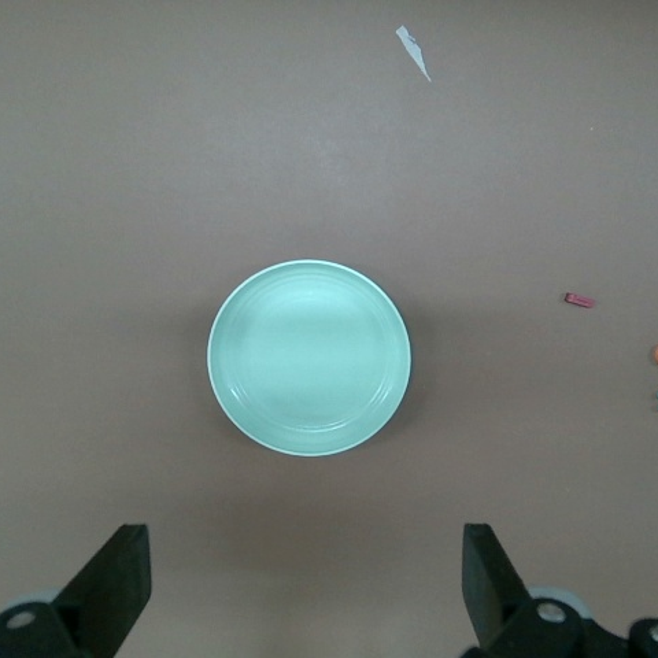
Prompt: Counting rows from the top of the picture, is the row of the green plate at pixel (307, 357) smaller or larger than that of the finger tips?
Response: Smaller

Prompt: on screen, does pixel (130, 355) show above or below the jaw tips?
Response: Above

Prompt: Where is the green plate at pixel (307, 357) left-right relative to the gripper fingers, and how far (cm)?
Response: Left: 2.4 centimetres

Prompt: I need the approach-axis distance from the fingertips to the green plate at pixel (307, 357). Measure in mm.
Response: Roughly 371 millimetres

